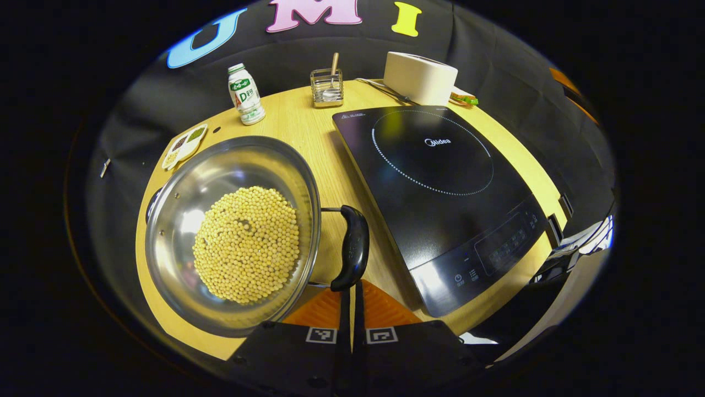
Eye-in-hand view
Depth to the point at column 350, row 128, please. roughly 24.3 cm
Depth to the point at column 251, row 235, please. roughly 19.6 cm
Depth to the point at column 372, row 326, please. roughly 6.9 cm
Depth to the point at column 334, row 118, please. roughly 25.7 cm
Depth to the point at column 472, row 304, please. roughly 15.1 cm
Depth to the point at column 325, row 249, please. roughly 20.1 cm
